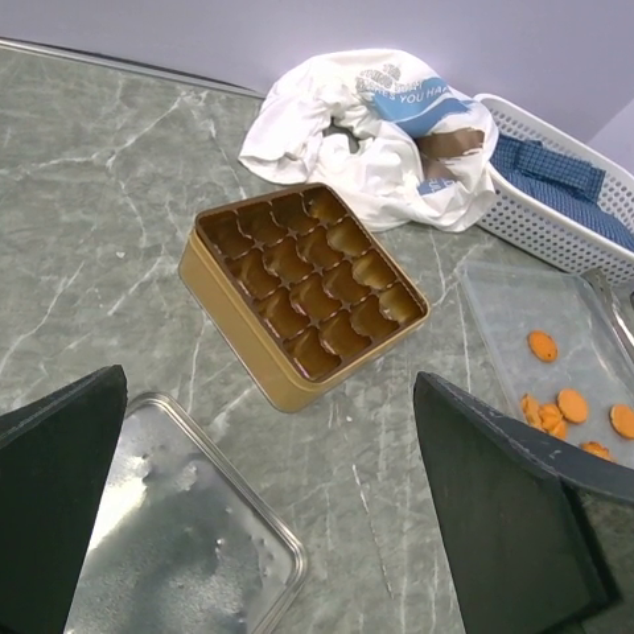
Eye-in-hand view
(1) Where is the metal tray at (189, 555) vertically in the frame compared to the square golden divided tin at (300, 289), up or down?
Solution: down
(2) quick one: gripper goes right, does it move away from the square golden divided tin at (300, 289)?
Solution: no
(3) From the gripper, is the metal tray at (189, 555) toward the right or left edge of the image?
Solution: left
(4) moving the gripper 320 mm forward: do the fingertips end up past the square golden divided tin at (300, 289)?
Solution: yes
